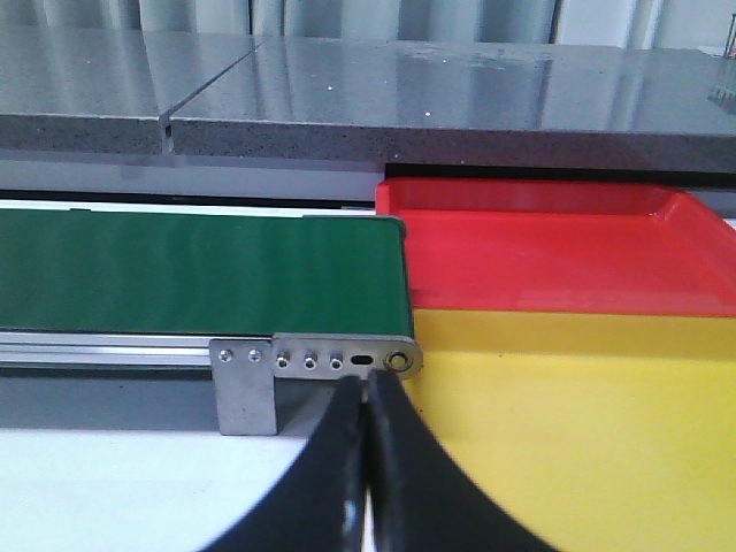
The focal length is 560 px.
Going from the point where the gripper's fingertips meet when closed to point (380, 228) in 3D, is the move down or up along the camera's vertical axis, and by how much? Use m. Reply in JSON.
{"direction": "up", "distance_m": 0.057}

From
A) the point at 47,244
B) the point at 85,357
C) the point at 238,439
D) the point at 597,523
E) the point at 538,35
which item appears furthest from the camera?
the point at 538,35

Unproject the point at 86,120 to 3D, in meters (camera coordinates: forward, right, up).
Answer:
(0.564, -0.275, 0.141)

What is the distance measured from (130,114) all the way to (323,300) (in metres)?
0.362

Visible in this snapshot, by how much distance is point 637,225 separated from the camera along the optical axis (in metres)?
0.588

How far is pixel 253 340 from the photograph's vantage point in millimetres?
301

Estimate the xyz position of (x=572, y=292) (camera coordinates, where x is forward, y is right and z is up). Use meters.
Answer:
(0.472, 0.172, -0.025)

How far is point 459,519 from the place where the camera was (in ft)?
0.217

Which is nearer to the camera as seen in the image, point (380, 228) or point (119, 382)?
point (119, 382)

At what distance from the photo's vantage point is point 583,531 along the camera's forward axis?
0.921ft

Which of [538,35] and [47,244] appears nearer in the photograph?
[47,244]

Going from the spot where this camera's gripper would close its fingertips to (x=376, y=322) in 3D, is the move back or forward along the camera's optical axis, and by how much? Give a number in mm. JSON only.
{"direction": "forward", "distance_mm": 199}

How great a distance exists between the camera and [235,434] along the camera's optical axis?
0.332m

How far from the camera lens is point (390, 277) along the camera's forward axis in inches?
14.12

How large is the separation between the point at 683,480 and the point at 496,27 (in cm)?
101.2

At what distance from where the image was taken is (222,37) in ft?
3.374

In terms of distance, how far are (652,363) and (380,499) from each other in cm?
36.4

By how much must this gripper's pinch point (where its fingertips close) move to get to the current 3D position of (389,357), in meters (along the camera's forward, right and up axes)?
(0.187, 0.010, -0.019)

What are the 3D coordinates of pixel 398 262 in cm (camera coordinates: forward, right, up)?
(37.5, 2.2, 0.0)

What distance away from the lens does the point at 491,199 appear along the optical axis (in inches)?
23.67

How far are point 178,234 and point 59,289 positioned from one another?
0.090 meters

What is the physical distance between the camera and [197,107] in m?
0.605

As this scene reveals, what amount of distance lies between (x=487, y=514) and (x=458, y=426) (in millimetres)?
283

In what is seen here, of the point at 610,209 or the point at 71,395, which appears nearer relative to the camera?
the point at 71,395

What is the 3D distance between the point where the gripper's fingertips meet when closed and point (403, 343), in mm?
186

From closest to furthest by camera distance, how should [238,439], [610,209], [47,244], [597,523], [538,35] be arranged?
[597,523], [238,439], [47,244], [610,209], [538,35]

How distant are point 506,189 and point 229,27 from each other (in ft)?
2.507
